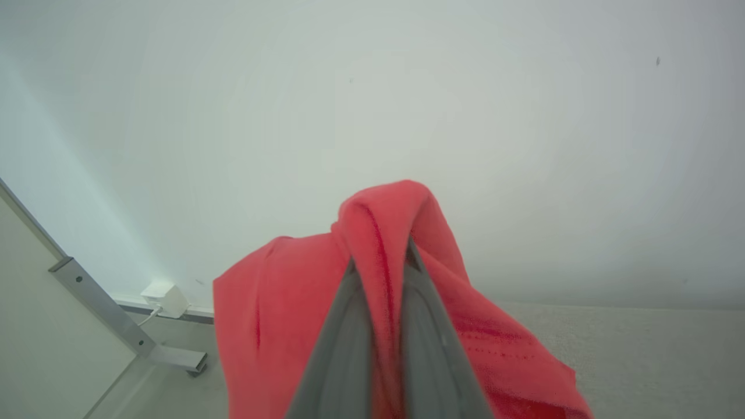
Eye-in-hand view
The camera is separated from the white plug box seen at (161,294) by 78.1 cm.
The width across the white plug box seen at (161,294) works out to 12.5 cm.
